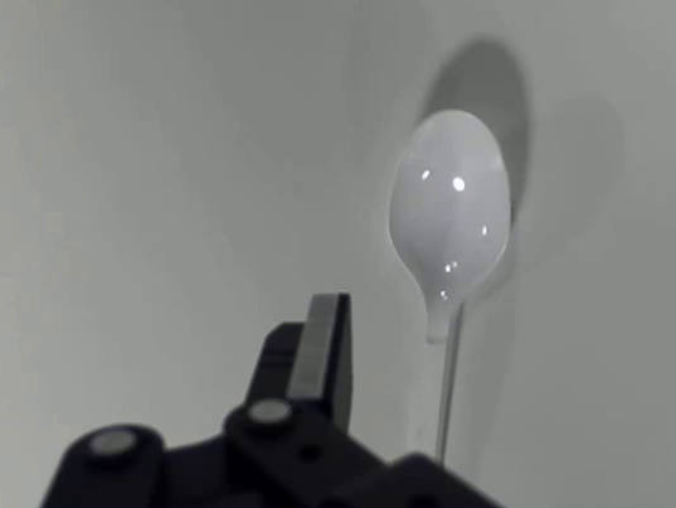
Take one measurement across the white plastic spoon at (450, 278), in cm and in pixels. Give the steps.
Real size ≈ 9.3 cm
Opposite edges: (450, 110), (450, 412)
Apparent size = 412 - 110 = 302 px
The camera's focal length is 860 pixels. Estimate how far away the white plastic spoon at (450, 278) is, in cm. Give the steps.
Depth = focal length · real size / apparent size = 860 · 9.3 / 302 = 26.5 cm
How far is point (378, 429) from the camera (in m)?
0.270
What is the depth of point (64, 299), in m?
0.277
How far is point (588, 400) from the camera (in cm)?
26.2
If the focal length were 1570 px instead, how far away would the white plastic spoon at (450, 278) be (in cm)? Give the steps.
Depth = focal length · real size / apparent size = 1570 · 9.3 / 302 = 48.3 cm
